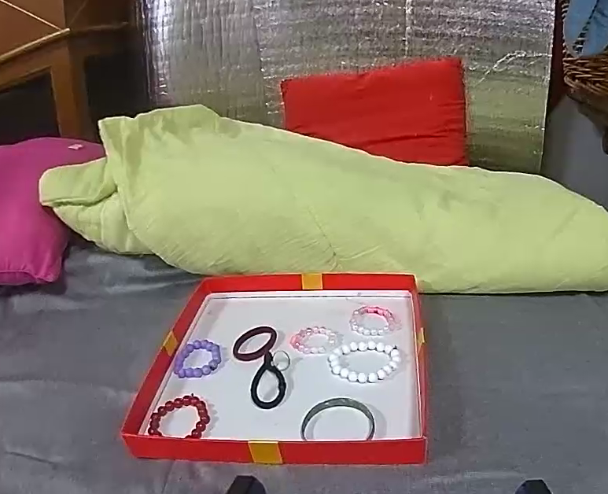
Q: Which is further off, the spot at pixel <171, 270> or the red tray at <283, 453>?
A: the spot at pixel <171, 270>
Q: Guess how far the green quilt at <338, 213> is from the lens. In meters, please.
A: roughly 0.597 m
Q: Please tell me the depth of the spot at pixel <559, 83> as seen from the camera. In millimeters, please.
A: roughly 1003 mm
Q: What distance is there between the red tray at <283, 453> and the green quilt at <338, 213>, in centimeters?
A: roughly 31.9 cm
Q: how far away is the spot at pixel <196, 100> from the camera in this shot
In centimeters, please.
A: roughly 118.4 cm
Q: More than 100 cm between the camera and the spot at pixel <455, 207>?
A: no
